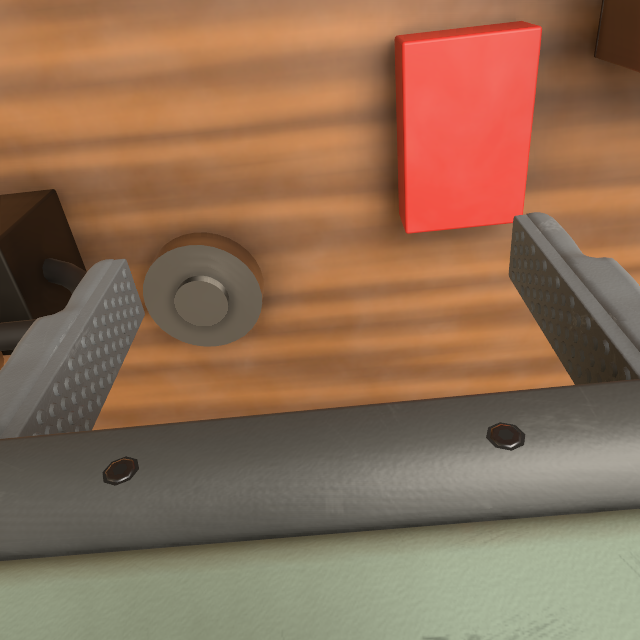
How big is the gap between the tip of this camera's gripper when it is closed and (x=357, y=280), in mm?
277

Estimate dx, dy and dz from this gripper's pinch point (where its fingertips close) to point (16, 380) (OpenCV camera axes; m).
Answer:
(-0.063, 0.028, -0.049)

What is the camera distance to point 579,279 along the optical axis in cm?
12.3

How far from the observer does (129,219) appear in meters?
0.41

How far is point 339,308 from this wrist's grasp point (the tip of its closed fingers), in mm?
290

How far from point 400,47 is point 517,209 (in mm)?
130

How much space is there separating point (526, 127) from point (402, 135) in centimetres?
7.6

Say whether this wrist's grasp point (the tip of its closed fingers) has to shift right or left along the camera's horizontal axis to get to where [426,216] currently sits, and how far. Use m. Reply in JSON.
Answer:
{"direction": "right", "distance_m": 0.072}

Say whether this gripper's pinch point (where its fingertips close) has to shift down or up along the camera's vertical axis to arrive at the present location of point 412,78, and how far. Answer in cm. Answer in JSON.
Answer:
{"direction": "up", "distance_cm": 12.7}

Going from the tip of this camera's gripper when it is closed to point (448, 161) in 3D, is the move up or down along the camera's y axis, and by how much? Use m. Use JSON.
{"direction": "up", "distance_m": 0.086}

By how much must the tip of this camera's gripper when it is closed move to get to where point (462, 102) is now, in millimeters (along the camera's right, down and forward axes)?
(86, -116, 170)

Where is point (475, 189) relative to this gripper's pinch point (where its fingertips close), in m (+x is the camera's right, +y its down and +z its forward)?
(0.102, -0.070, 0.200)

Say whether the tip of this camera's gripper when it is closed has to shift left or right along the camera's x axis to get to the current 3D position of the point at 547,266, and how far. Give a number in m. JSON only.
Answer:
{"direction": "right", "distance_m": 0.055}

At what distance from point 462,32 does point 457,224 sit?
0.12m

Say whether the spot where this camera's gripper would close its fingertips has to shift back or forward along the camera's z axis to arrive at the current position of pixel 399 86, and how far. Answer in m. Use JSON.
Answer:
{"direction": "forward", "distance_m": 0.178}

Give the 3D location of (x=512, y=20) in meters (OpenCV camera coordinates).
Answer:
(0.119, -0.185, 0.340)

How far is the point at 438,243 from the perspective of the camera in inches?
16.62

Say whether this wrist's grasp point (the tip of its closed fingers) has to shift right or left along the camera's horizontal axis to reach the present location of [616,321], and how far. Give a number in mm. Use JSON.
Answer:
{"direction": "right", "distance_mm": 58}

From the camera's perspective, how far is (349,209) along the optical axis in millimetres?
406

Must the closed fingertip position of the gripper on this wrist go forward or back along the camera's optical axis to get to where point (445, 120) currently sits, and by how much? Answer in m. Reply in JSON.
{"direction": "forward", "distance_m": 0.175}
